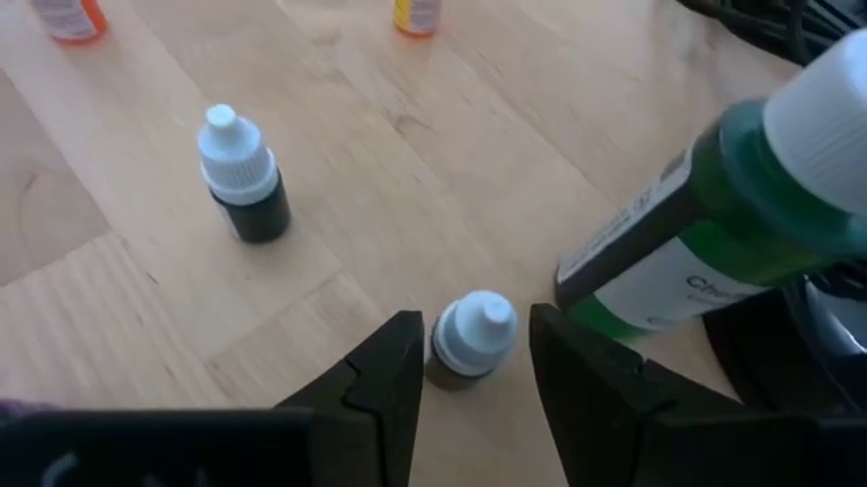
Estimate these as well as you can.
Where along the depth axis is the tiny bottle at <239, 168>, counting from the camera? 10.3 cm
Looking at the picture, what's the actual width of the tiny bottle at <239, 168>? 1.7 cm
